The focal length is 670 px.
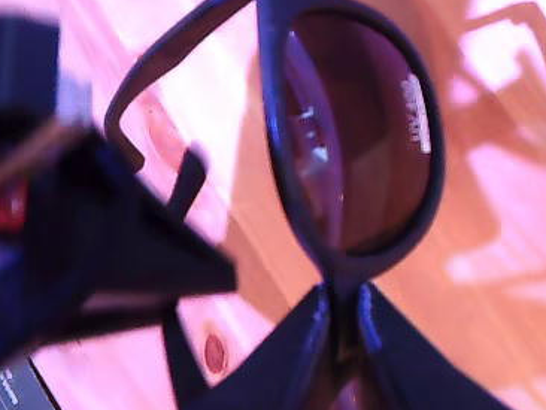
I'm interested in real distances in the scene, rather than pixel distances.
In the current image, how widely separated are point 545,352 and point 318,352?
0.156 metres

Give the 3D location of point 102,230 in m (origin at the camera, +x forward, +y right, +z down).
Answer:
(0.170, -0.042, 0.006)

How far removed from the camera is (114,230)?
0.173m

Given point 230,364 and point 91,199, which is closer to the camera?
point 91,199

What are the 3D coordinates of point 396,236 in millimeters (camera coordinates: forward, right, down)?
(139, 25, 7)

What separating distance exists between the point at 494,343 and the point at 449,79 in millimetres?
98

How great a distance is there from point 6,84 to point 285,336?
2.25 inches

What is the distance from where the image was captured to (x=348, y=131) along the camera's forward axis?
0.143m

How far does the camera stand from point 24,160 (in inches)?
4.80

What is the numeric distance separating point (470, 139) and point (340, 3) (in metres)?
0.103

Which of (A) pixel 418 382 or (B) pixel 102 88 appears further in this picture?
(B) pixel 102 88

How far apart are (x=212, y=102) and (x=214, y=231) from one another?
0.065 meters

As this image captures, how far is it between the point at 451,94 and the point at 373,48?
88 millimetres

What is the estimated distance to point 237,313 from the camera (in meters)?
0.339

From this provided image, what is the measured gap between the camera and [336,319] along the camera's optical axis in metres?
0.124

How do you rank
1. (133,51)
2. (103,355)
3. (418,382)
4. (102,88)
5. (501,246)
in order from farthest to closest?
1. (103,355)
2. (102,88)
3. (133,51)
4. (501,246)
5. (418,382)

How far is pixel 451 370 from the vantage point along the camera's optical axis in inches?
3.80

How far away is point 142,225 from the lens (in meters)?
0.180

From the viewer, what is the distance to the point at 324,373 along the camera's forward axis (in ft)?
0.382

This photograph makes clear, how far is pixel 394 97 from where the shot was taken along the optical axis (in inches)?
5.77

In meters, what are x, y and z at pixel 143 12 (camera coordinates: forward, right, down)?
(0.314, -0.060, -0.090)

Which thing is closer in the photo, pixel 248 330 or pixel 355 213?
pixel 355 213

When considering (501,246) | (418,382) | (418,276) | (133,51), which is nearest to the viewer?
(418,382)
